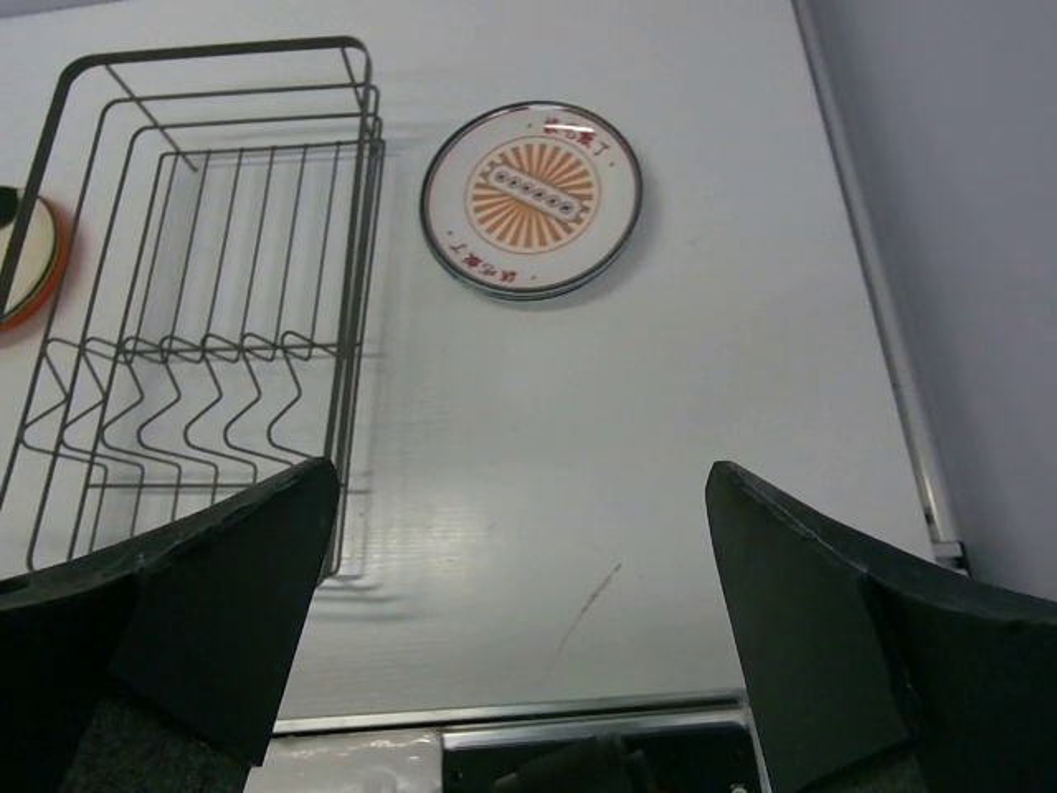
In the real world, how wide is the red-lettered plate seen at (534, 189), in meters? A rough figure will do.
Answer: about 0.18 meters
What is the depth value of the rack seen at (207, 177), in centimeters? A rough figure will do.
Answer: about 58 centimeters
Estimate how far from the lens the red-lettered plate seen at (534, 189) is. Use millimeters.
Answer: about 543 millimeters
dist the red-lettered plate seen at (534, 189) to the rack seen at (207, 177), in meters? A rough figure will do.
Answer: about 0.30 meters
